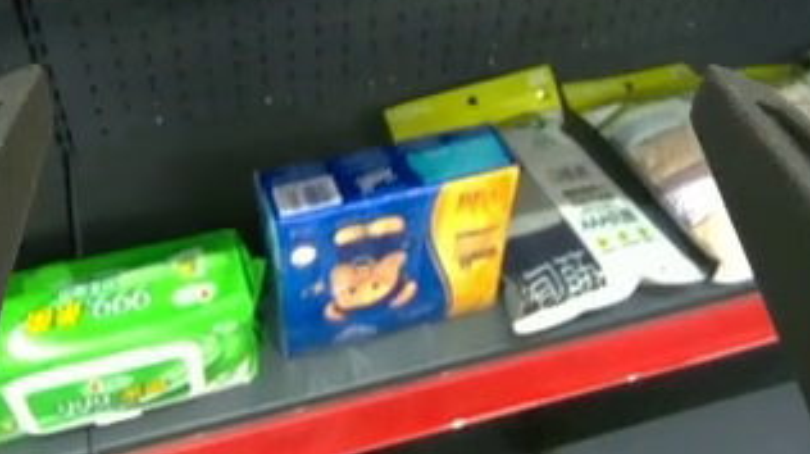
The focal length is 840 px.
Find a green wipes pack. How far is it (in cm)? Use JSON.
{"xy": [124, 324], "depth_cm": 49.4}
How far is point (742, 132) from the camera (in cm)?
11.6
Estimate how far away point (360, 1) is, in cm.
66.7
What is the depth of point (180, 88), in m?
0.685
